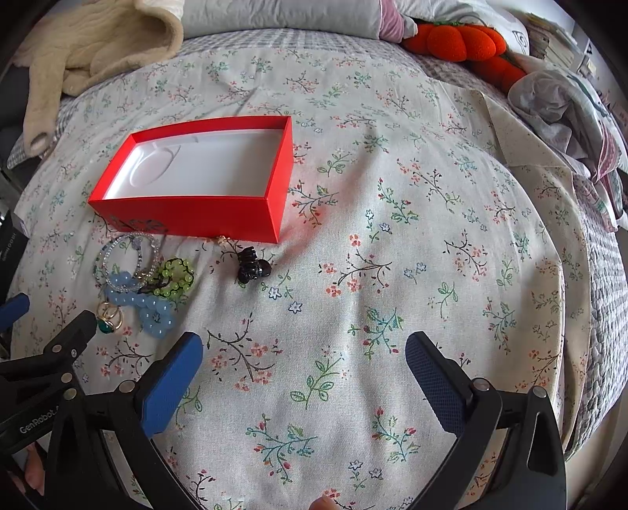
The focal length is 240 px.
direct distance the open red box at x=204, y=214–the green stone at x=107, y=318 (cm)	14
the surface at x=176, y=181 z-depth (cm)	18
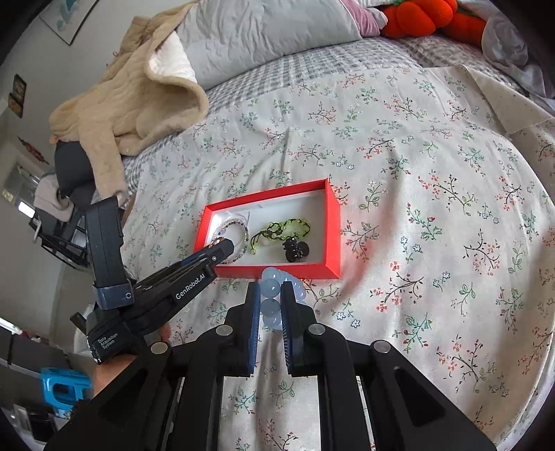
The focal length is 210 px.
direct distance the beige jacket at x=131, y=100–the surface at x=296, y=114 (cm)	88
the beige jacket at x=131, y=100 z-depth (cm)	70
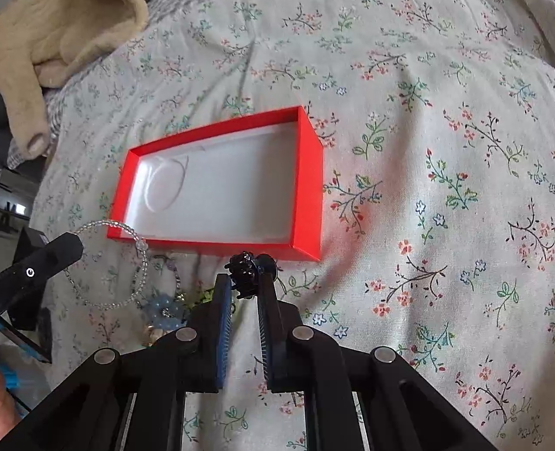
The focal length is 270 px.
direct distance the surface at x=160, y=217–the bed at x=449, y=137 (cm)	26
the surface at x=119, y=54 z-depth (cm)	37
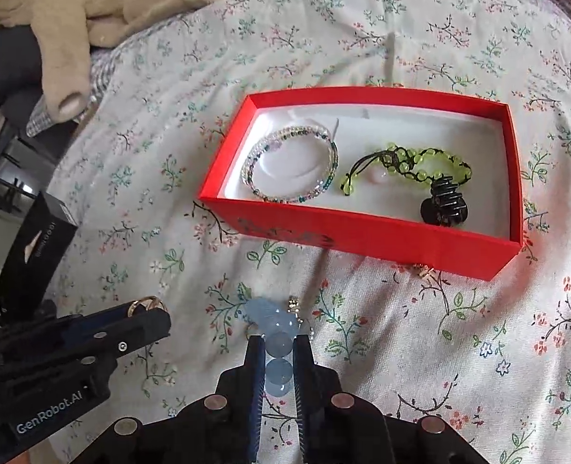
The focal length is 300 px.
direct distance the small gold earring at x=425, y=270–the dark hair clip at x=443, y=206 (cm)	5
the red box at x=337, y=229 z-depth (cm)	16
